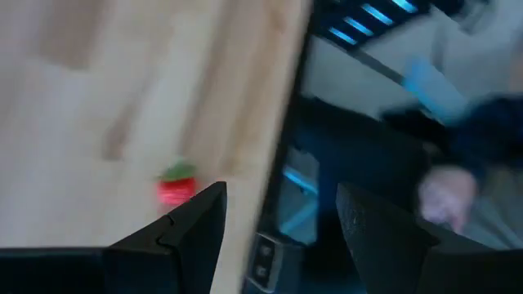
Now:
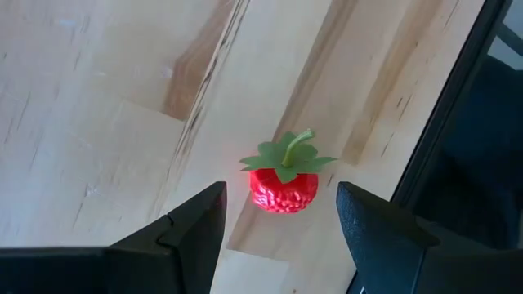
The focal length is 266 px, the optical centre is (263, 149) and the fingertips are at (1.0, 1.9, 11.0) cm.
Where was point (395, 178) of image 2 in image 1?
[259, 181]
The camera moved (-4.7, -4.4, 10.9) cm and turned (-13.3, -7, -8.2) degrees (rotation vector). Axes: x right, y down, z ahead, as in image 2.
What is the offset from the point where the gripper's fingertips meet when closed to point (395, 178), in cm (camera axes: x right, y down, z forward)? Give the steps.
Match in image 1: (259, 181)
Lens distortion: small
With the camera's turn undone = (259, 181) rotated by (13.3, 7, 8.2) degrees = (292, 121)
Parallax in x = 292 - 395 = -103 px
Pixels from centre = 292 - 263 = 29 px
Depth = (focal length * move right - pixels from centre * move ahead) / parallax = (266 * (-4.7) - 29 * 10.9) / (-103) = (-1250.2 - 316.1) / (-103) = -1566.3 / (-103) = 15.2 cm
Right of the camera = (x - centre x) * depth / focal length = (395 - 263) * 15.2 / 266 = 7.5 cm
Down from the camera = (y - centre y) * depth / focal length = (178 - 149) * 15.2 / 266 = 1.7 cm
Offset = (right, down, depth) - fingertips = (7.5, 1.7, 15.2) - (1.0, 1.9, 11.0) = (6.5, -0.2, 4.2) cm
Would closing now pinch that exact spot? no
